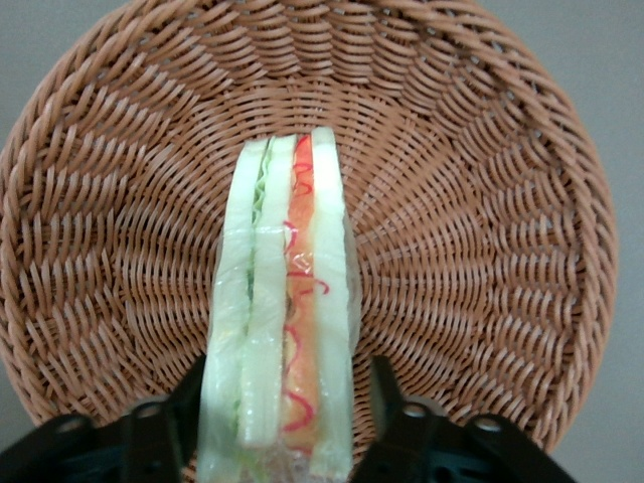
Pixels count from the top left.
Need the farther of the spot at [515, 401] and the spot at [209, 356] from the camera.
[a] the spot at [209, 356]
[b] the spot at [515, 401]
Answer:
[b] the spot at [515, 401]
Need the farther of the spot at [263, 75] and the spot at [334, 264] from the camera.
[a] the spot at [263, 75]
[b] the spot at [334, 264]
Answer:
[a] the spot at [263, 75]
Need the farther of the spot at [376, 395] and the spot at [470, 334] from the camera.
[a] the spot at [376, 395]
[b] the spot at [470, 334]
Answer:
[b] the spot at [470, 334]
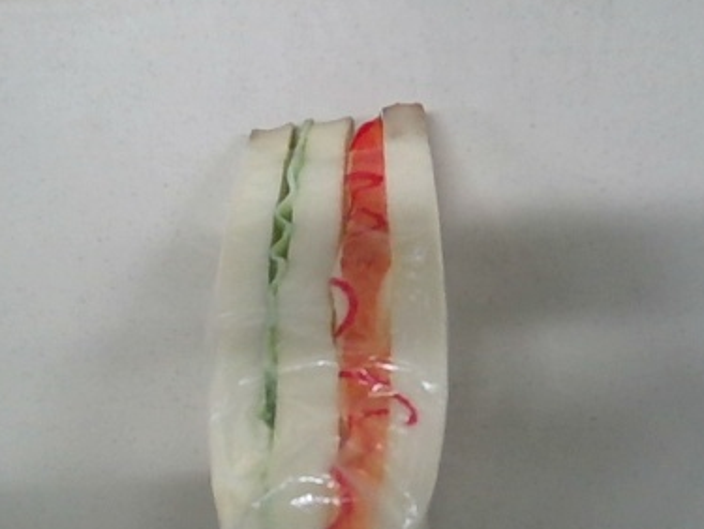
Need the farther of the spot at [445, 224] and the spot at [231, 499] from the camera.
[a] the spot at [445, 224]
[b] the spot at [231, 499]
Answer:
[a] the spot at [445, 224]
